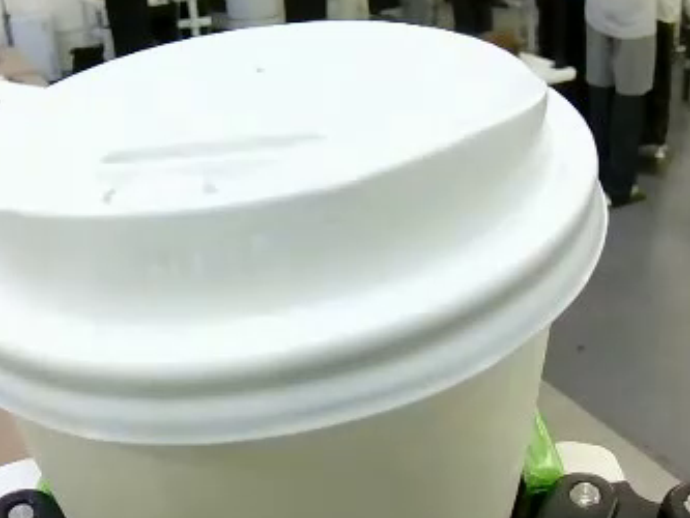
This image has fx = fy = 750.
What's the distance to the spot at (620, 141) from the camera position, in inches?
123.7 inches, roughly.

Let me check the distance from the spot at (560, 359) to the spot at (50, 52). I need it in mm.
~4884 millimeters

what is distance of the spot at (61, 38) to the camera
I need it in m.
That's 5.761 meters.

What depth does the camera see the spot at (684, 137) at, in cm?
About 412.0 centimeters from the camera.

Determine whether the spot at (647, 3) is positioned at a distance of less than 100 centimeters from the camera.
nope

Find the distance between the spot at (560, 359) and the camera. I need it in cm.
Close to 239.2 centimeters.

